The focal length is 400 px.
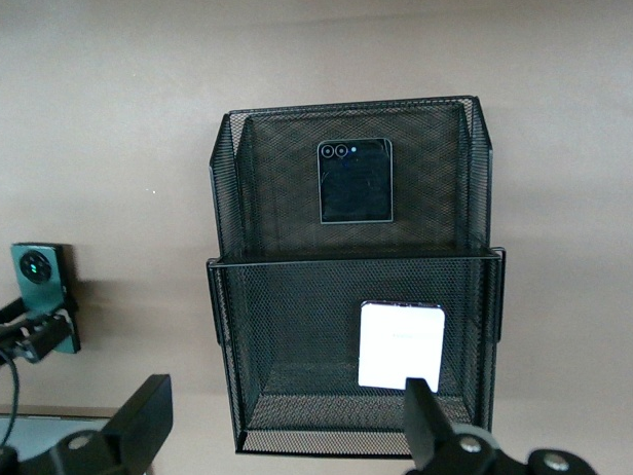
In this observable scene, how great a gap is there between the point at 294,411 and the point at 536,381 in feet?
1.04

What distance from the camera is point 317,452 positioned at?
0.38 metres

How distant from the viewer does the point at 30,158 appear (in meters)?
0.51

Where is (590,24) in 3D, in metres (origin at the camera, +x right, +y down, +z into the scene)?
(0.283, -0.220, 0.408)

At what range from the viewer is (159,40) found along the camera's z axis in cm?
45.7

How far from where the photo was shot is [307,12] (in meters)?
0.43

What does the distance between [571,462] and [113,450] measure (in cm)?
11.9

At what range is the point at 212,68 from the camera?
0.46 meters

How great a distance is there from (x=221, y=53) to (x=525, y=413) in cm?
58.9

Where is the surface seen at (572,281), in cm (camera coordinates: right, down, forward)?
(30.7, 5.2, 47.0)

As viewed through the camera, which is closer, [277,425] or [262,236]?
[277,425]

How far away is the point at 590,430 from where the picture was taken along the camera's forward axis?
51.2cm

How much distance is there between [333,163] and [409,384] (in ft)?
0.90

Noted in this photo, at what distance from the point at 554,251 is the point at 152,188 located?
1.621ft

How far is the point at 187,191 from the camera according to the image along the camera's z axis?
0.49m

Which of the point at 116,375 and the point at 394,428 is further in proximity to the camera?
the point at 116,375

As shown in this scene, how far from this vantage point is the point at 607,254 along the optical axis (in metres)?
0.46

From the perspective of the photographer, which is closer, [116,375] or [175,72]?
[175,72]

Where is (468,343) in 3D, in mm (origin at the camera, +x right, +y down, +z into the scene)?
(159, 112, 415)

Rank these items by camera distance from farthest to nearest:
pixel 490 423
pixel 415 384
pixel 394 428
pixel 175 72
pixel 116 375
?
pixel 116 375, pixel 175 72, pixel 394 428, pixel 490 423, pixel 415 384

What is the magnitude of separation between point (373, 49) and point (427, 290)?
284 mm

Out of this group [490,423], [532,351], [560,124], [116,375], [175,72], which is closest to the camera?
[490,423]

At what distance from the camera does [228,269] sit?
1.241ft
